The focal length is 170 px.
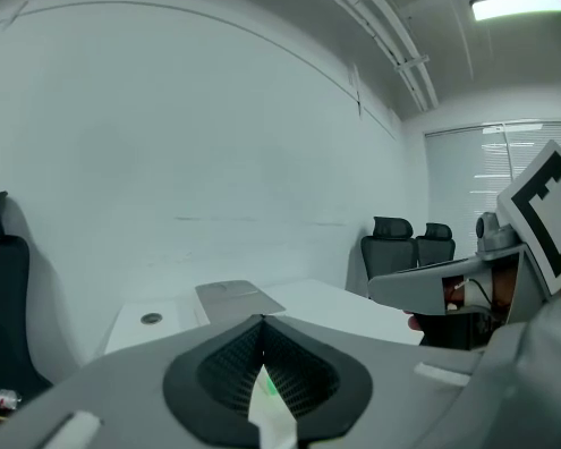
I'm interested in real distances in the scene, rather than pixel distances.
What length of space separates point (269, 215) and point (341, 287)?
2.651 feet

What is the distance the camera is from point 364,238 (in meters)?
1.195

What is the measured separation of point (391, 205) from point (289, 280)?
1543mm

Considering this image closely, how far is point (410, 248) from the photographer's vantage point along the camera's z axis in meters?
1.203

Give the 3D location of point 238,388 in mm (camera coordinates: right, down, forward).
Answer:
(-21, 89, 68)

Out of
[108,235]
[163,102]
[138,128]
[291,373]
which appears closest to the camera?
[291,373]

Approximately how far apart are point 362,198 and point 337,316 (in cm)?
104.6

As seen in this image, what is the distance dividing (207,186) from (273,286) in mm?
541

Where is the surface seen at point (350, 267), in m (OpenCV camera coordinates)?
(0.539, 0.319, 1.243)

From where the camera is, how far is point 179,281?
0.560 m

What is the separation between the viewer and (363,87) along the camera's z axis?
1.471 meters

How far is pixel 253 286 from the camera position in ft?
1.850

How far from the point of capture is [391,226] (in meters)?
1.244

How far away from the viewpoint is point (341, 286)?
118.2 centimetres

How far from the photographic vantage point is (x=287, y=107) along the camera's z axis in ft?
2.800

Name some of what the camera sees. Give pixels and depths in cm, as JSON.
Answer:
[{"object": "lid", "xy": [239, 298], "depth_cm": 45.8}]

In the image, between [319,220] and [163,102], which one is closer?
[163,102]

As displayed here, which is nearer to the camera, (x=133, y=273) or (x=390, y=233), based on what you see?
(x=133, y=273)
